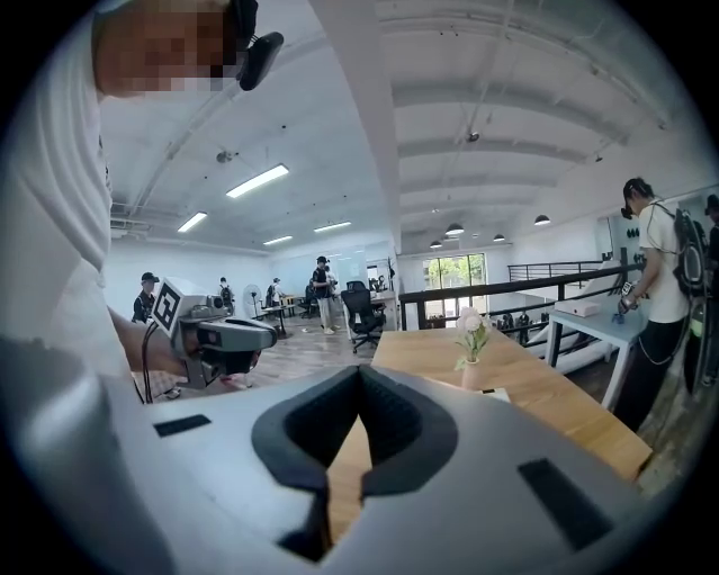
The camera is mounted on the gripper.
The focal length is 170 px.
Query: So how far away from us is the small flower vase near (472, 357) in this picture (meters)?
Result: Approximately 0.491 m.
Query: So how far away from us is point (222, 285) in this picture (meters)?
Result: Approximately 4.604 m.
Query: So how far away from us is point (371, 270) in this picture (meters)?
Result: Approximately 5.926 m.
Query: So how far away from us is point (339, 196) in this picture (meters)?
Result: Approximately 4.444 m.
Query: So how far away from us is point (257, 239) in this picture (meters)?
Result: Approximately 5.528 m.
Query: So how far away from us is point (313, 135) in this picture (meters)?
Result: Approximately 2.246 m.
